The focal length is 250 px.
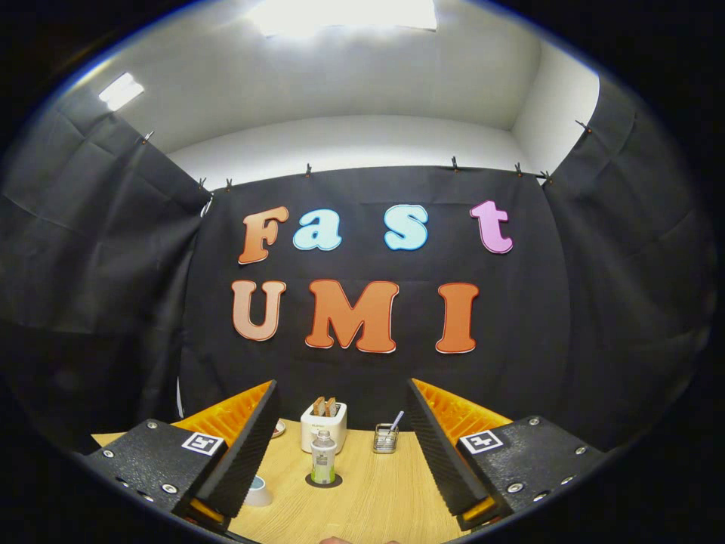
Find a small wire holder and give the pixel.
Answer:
(386, 438)

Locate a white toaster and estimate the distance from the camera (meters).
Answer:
(324, 425), 0.565 meters

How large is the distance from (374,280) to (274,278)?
1.467 ft

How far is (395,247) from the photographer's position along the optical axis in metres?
1.011

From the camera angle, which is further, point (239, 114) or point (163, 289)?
point (239, 114)

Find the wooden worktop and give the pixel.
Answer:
[375,506]

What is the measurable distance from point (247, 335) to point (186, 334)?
0.413 meters

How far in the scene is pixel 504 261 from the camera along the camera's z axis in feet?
3.024

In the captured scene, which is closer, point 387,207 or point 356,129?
point 387,207

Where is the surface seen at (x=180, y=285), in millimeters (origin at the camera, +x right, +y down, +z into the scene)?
(-971, 71, 1064)

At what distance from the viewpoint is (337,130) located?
1905 mm

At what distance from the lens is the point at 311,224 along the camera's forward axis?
3.702 feet

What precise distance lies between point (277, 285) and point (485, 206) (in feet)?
3.421

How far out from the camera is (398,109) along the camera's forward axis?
6.250ft

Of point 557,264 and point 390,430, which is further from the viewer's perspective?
point 557,264

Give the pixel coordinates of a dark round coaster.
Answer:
(337, 482)

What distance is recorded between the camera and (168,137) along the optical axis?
73.14 inches

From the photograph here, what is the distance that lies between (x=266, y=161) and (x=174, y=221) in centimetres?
108.0

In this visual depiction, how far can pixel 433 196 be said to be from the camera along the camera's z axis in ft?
3.593

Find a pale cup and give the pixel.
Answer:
[257,492]

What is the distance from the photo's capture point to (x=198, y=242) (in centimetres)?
122.5

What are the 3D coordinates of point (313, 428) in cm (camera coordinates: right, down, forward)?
(-13.0, 50.7, 55.7)
